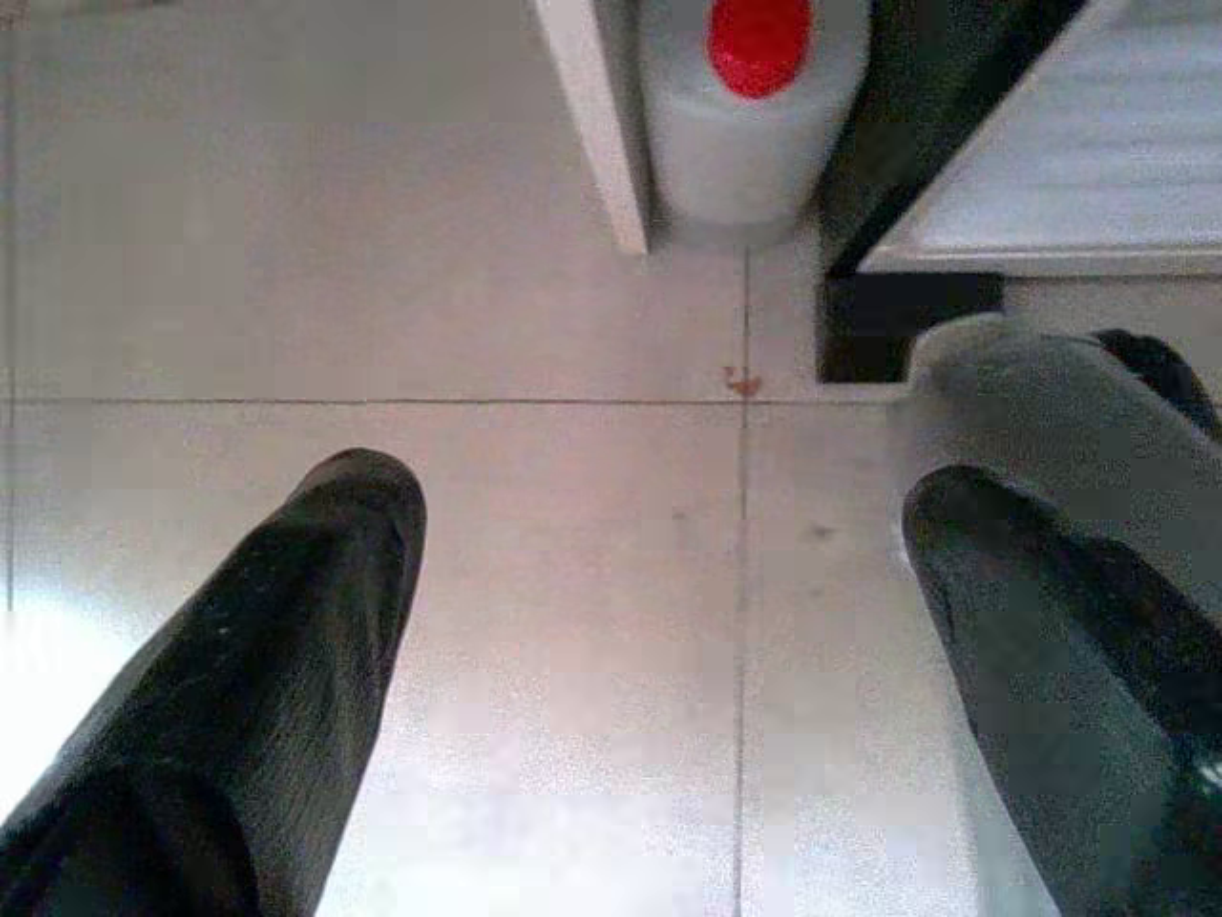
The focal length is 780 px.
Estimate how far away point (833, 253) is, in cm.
44.0
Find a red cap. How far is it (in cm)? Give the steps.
Location: (757, 41)
Opposite edges: (707, 50), (808, 50)
Size in the image = 808 - 707 = 101 px
Actual size ≈ 4.2 cm
Distance from the camera = focal length · actual size / size in the image = 780 · 4.2 / 101 = 32.4 cm
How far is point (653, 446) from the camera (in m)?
0.551
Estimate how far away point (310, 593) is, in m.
0.067
